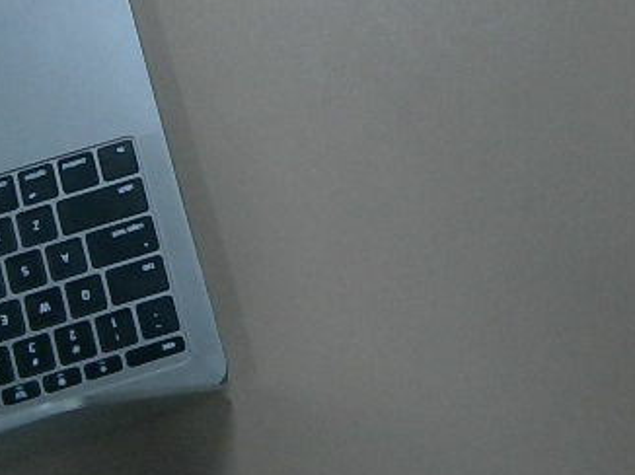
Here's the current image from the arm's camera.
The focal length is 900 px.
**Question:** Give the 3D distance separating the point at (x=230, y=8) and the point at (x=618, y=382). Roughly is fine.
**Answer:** 24 centimetres

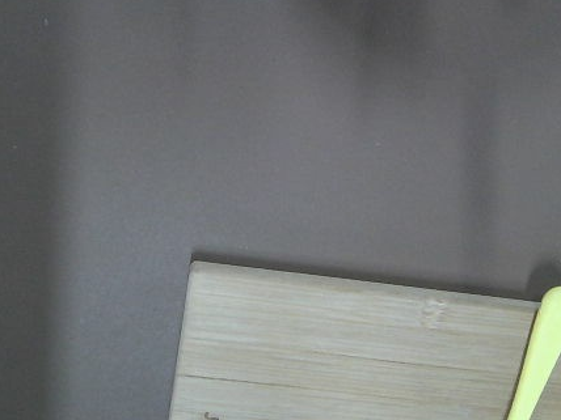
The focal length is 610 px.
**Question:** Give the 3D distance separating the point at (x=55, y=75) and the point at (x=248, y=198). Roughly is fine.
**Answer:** 13 centimetres

